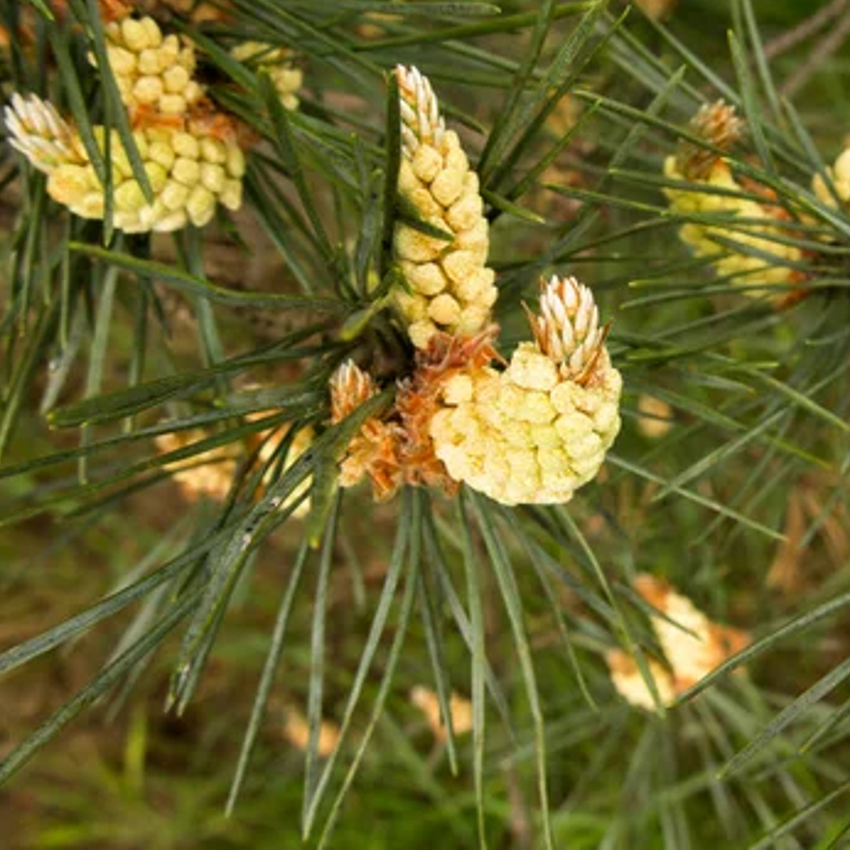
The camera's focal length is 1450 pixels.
distance from camera to the surface at (440,200)?
0.178 metres
Compute the depth of the male pine cone at (448,210) in camera coordinates.
0.179 metres
Measure the male pine cone at (448,210) to the surface at (148,119), straight line.
0.053 metres
